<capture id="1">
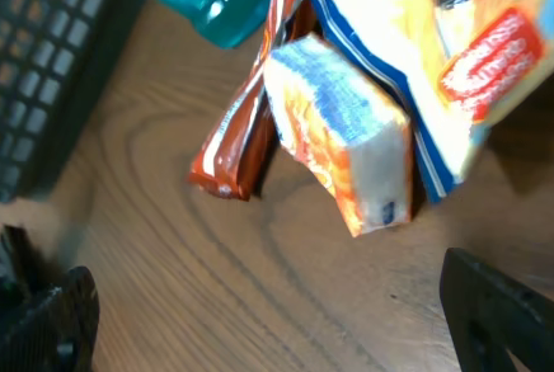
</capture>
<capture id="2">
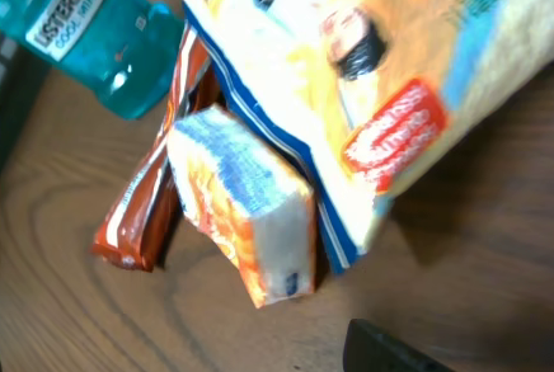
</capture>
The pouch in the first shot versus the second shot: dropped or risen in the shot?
risen
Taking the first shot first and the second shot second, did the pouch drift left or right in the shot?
left
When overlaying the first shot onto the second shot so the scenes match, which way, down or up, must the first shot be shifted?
down
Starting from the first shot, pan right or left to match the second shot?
right
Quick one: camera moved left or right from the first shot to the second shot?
right
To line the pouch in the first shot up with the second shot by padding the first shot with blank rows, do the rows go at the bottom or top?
top
